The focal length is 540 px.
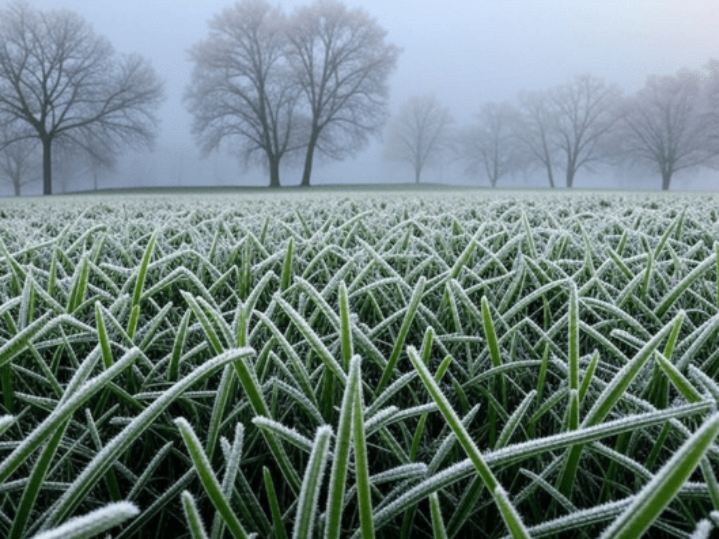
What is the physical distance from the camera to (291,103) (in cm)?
2934

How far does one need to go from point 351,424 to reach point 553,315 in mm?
694

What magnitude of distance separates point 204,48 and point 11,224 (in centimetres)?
2794

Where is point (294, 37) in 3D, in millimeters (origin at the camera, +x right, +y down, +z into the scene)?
(-3348, -11984, 28002)

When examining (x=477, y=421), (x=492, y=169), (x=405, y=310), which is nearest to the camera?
(x=477, y=421)

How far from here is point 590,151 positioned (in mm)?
37570

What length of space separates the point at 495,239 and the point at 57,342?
106 centimetres

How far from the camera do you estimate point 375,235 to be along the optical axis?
1727mm

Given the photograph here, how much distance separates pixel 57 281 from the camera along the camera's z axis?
977mm

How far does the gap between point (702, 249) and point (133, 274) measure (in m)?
1.31

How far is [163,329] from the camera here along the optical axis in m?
0.86

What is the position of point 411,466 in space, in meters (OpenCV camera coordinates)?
(0.04, 0.15, 0.42)

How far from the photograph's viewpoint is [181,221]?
2064 mm

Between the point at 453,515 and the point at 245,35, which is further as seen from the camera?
the point at 245,35

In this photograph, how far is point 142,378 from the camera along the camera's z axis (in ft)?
2.22

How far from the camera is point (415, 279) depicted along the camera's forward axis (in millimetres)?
1084

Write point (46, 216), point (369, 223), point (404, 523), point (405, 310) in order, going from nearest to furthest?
point (404, 523) → point (405, 310) → point (369, 223) → point (46, 216)

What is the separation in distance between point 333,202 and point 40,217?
170 centimetres

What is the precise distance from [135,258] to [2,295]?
0.40 meters

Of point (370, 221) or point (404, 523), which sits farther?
point (370, 221)

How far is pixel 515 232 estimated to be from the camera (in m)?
1.62

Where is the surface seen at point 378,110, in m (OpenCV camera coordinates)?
(0.98, -8.07, 27.44)

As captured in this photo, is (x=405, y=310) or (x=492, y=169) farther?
(x=492, y=169)
